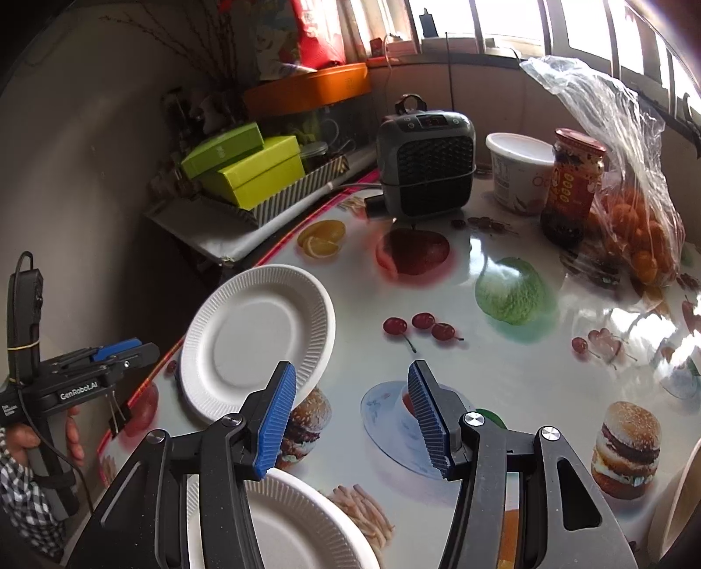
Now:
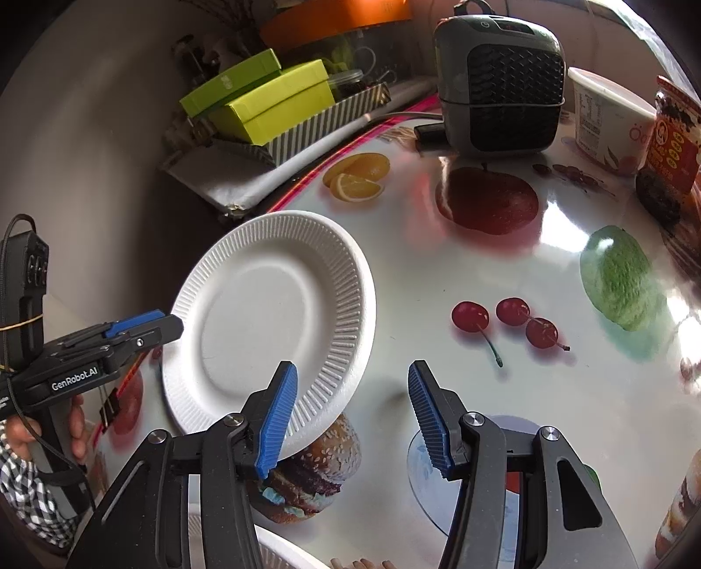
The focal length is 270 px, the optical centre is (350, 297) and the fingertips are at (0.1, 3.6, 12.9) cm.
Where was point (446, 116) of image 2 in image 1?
[385, 193]
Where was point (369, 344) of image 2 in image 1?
[331, 346]
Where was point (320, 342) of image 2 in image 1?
[301, 348]
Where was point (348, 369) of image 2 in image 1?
[318, 362]
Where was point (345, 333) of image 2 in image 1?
[317, 341]
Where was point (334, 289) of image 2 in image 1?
[309, 314]
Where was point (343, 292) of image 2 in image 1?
[315, 316]
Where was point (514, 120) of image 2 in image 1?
[434, 191]
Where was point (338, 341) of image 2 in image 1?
[312, 347]
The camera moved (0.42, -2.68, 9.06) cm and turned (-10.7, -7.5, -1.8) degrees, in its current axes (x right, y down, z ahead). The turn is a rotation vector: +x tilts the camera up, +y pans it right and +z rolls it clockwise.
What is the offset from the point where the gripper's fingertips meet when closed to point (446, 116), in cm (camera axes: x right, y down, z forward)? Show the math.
Match in image 1: (385, 193)
Lens distortion: too large to triangulate
Estimated depth ≈ 17.5 cm
Right of the camera ≈ 7.9 cm
Down from the camera ≈ -14.9 cm
From the fingertips = (right, down, depth) - fingertips = (7.9, -14.9, 17.5) - (0.1, 3.6, 12.9) = (7.8, -18.5, 4.6) cm
Between the fingers? no
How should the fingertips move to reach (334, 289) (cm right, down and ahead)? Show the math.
Match in image 1: (309, 314)
Lens distortion: small
Corrected for the turn = (309, 314) rotated by (10.7, 7.5, 1.8) degrees = (345, 263)
Shift in y = 263 - 289 = -26 px
Pixels from centre = 263 - 297 = -34 px
Depth = (focal length * move down - pixels from centre * move ahead) / shift = (270 * (-2.68) - (-34) * 9.06) / (-26) = (-723.6 - (-308.04)) / (-26) = -415.56 / (-26) = 16.0 cm
Right of the camera = (x - centre x) * depth / focal length = (334 - 350) * 16.0 / 270 = -0.9 cm
Down from the camera = (y - centre y) * depth / focal length = (289 - 297) * 16.0 / 270 = -0.5 cm
From the fingertips = (right, down, depth) - fingertips = (-0.9, -0.5, 16.0) - (0.1, 3.6, 12.9) = (-1.0, -4.1, 3.1) cm
Between the fingers? no
